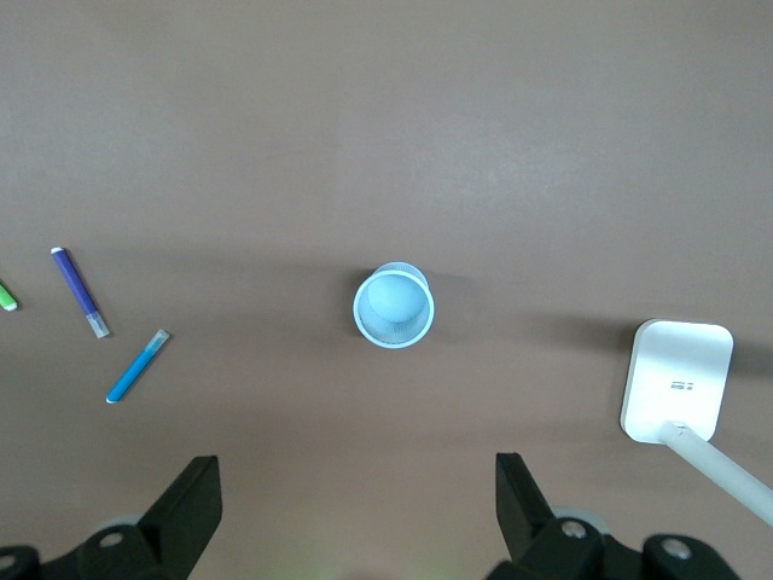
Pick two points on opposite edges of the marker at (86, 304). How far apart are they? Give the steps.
True size: about 13.3 cm
Edges: (56, 248), (104, 336)
Size in the image = sqrt((104 - 56)^2 + (336 - 248)^2) = 100 px
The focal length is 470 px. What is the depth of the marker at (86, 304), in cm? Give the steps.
Depth = focal length * true size / size in the image = 470 * 13.3 / 100 = 62.5 cm
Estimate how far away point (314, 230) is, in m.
0.603
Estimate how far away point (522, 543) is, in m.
0.118
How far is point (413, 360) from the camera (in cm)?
62.8
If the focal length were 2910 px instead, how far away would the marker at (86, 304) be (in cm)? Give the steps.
Depth = focal length * true size / size in the image = 2910 * 13.3 / 100 = 387.0 cm
